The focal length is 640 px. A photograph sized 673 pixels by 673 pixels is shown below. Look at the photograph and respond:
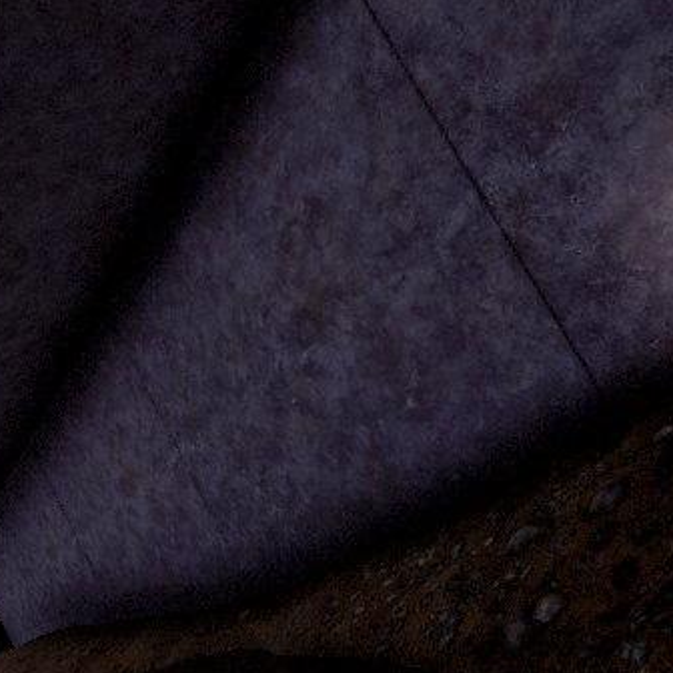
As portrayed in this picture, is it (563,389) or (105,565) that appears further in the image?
(105,565)

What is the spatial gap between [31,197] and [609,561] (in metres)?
4.00

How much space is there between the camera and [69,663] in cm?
776

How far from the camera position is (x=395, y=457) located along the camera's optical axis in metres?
4.32

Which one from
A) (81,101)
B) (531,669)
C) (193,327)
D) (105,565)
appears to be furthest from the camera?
(105,565)

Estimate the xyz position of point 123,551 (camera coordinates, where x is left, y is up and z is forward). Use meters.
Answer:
(2.83, -2.84, 7.86)

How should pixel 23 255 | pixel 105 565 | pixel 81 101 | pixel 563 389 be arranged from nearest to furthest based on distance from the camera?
1. pixel 563 389
2. pixel 81 101
3. pixel 23 255
4. pixel 105 565

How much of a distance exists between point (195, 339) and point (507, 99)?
126 inches

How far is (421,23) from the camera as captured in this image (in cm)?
356

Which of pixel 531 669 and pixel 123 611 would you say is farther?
pixel 123 611

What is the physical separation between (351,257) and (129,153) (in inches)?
67.7

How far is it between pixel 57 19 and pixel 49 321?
3.43m

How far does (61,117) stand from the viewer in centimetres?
381

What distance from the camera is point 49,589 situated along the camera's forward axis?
10.7 m

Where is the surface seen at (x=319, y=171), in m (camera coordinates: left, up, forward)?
(0.14, 0.99, 4.20)

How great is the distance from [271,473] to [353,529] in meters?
0.91

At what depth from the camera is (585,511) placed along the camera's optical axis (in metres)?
2.72

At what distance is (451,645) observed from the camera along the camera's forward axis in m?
2.67

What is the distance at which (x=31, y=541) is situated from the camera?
1059 centimetres

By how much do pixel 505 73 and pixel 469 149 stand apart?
1.18 feet

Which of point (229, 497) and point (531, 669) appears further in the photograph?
point (229, 497)

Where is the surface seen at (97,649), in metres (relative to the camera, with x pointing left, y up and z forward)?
(3.21, -4.19, 7.74)

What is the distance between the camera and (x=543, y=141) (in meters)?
3.28
